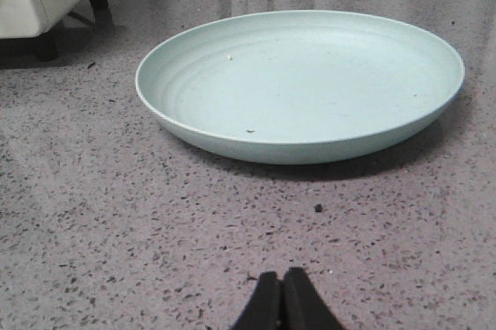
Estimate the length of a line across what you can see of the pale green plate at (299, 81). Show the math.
True size ≈ 18.3 cm
Opposite edges: (136, 87), (461, 87)
Apparent size = 461 − 136 = 325 px
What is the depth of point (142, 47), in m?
0.38
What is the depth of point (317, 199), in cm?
20.8
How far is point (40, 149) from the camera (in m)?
0.25
